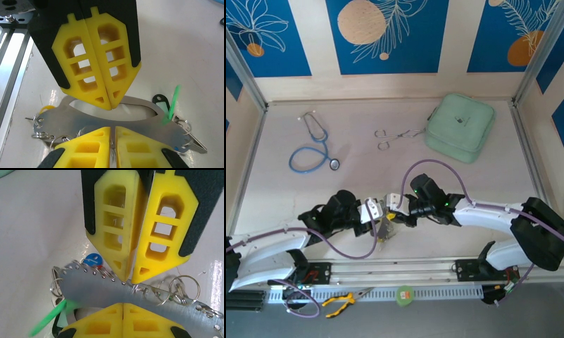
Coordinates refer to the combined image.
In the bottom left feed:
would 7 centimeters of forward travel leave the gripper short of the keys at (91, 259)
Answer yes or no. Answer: yes
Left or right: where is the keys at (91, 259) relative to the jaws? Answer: left
